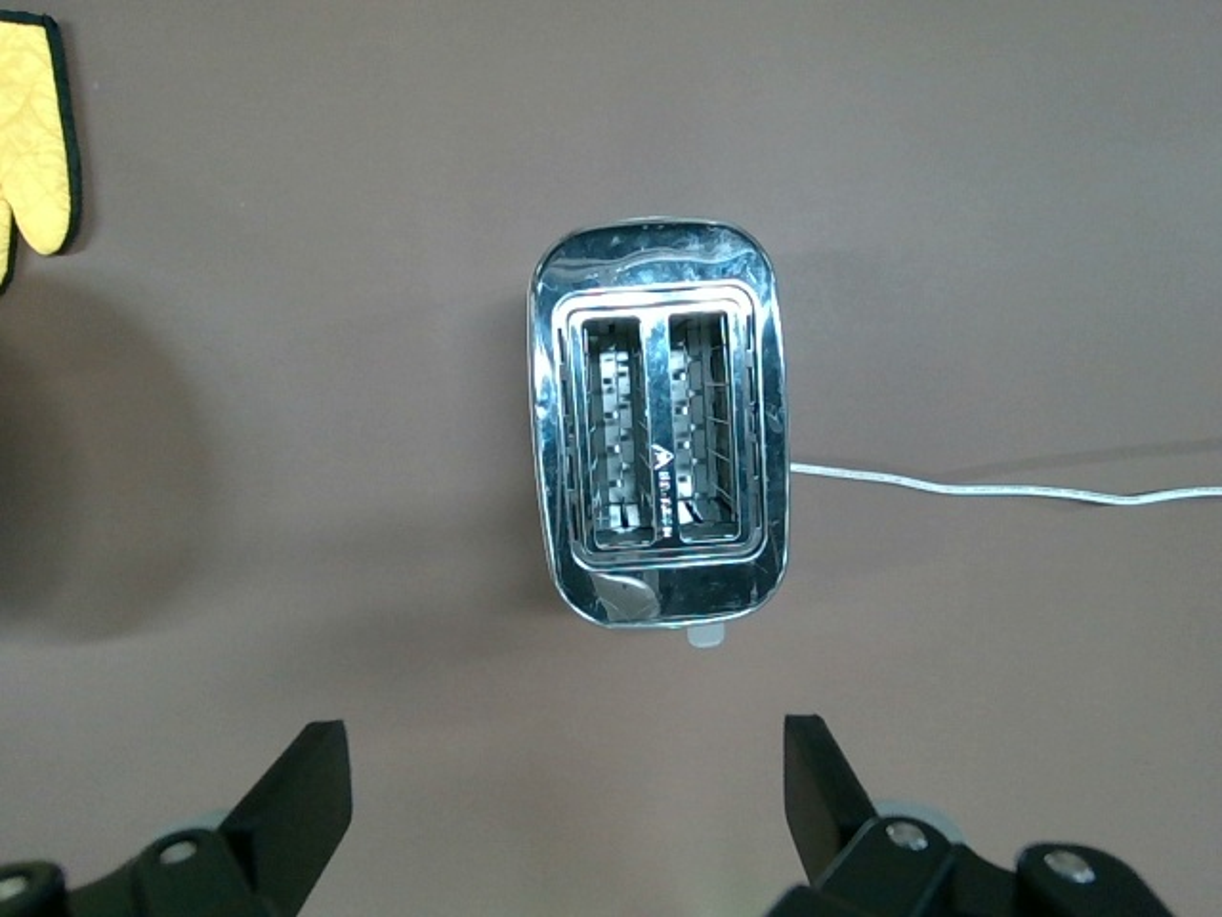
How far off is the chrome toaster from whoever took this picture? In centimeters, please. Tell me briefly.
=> Somewhere near 44.0 cm.
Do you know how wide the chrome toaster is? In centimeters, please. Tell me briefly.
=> About 15.4 cm across.
